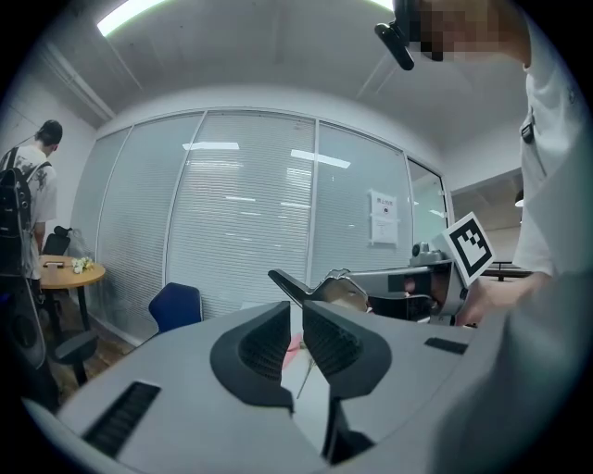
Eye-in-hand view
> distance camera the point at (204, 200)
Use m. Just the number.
0.923
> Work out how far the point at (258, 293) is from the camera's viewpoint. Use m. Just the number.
0.929
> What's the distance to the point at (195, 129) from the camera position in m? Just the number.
0.942
